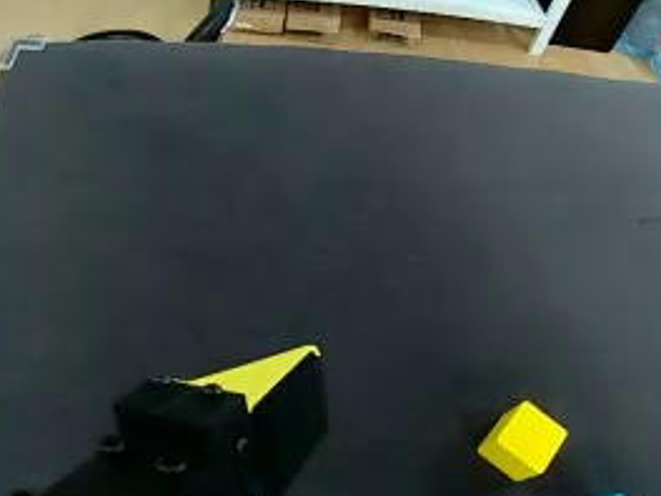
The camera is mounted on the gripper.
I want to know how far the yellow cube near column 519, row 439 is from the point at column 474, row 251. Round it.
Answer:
About 5 in apart.
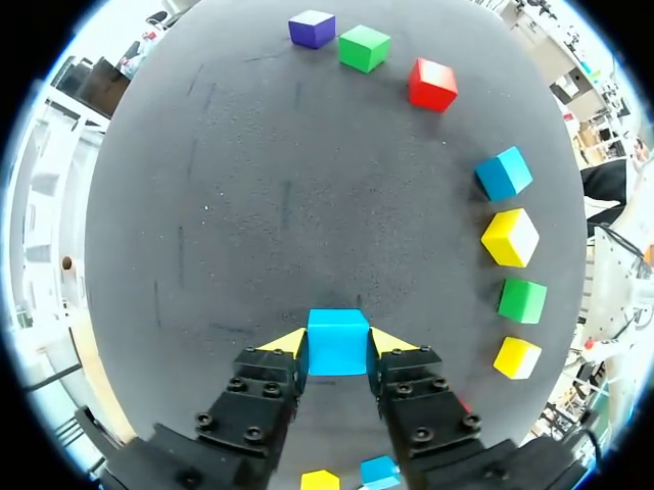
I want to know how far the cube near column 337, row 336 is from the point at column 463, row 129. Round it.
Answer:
About 7 in apart.
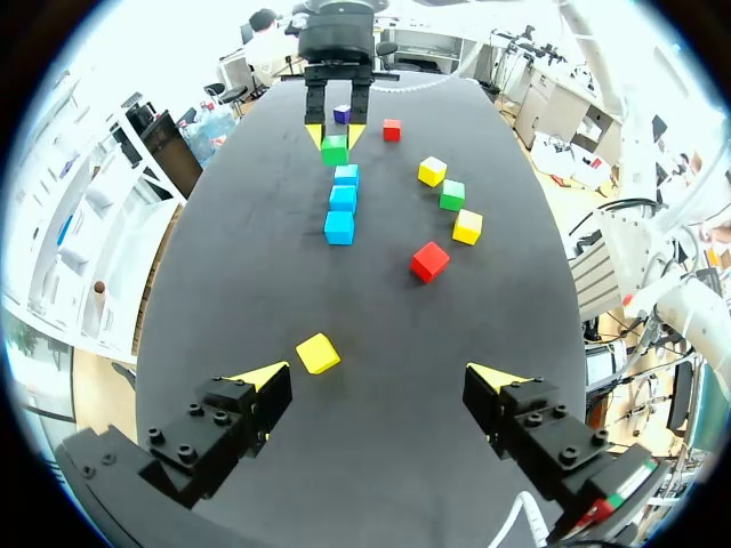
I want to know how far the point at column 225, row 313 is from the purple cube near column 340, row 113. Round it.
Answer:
About 16 in apart.
